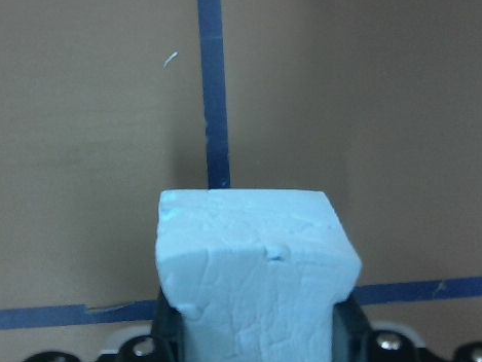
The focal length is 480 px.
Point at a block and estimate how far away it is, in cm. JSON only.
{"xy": [256, 263], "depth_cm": 13.1}
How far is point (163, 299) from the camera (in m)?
0.139
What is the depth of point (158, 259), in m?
0.132
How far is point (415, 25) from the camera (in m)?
0.202
